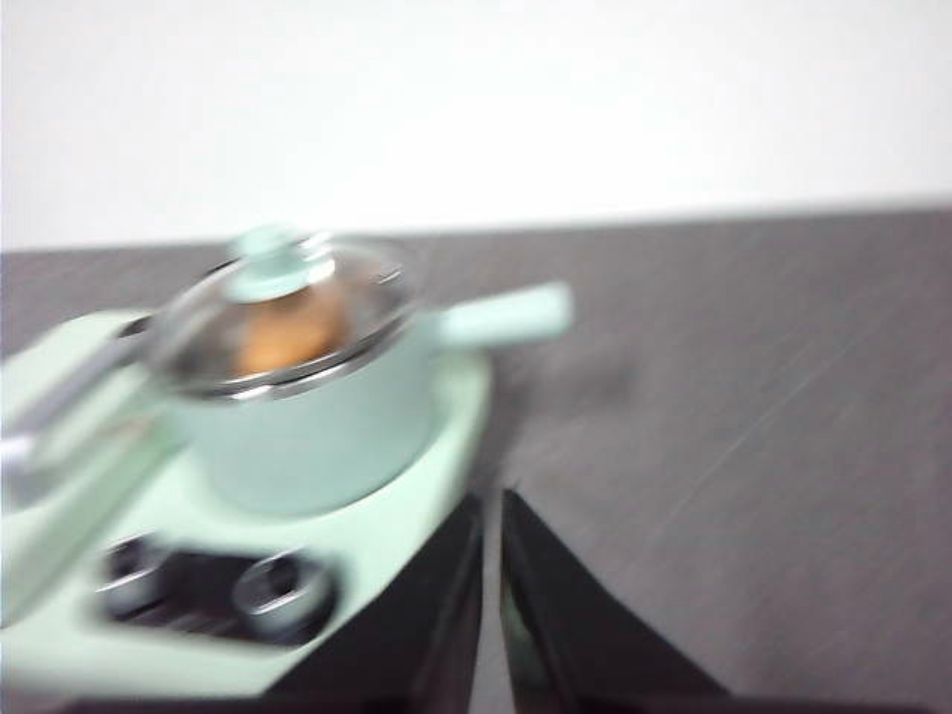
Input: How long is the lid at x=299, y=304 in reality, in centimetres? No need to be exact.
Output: 15 centimetres
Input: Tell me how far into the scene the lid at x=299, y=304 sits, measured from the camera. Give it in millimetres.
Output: 369 millimetres
